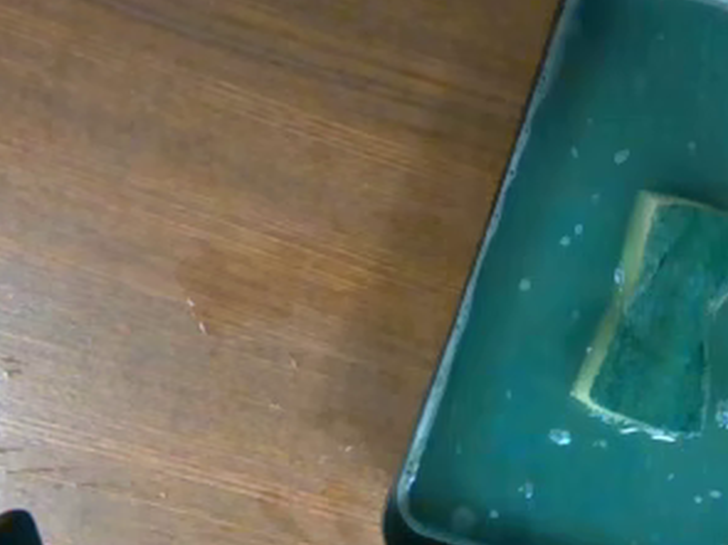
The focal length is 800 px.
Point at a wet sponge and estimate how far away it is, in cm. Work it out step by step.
Position in the image: (670, 311)
Opposite edges: (633, 423), (706, 206)
Apparent span = sqrt((706 - 633)^2 + (423 - 206)^2) = 229 px
True span ≈ 9.4 cm
Distance from the camera = focal length * true span / apparent span = 800 * 9.4 / 229 = 32.8 cm
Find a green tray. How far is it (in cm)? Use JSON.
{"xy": [507, 415], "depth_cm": 34.6}
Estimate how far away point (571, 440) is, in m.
0.35
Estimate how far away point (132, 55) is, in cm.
32.9
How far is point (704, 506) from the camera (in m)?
0.36
